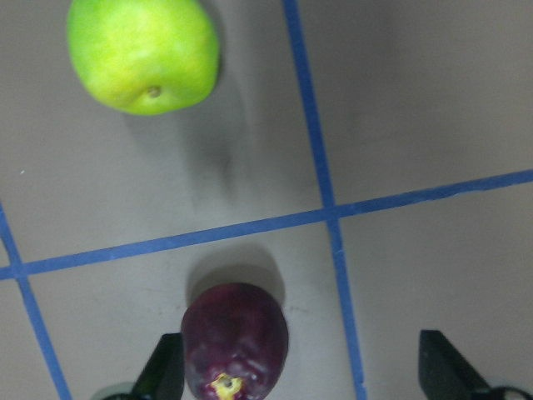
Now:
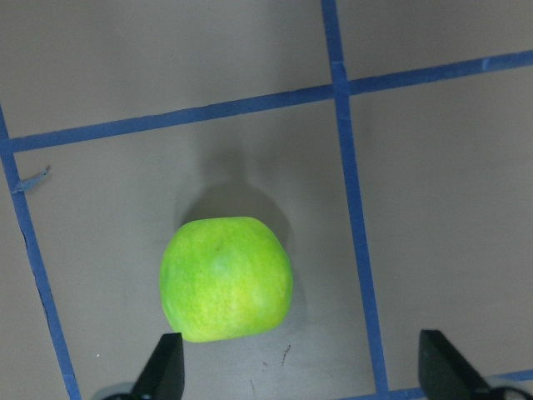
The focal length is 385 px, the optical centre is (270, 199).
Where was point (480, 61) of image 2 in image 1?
out of view
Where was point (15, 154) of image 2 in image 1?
out of view
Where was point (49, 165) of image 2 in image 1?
out of view
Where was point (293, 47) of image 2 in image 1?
out of view
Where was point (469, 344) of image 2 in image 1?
[440, 134]
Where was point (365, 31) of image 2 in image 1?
out of view
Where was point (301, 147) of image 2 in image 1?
out of view
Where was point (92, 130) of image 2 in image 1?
out of view
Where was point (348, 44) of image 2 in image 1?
out of view
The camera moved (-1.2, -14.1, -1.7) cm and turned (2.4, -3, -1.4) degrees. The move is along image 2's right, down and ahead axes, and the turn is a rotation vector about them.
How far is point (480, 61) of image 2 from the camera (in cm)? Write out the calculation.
Same point in image 1: out of view, so can't triangulate
Depth by eye ≈ 24.7 cm
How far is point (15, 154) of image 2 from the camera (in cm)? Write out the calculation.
Same point in image 1: out of view, so can't triangulate
Depth by eye ≈ 25.8 cm
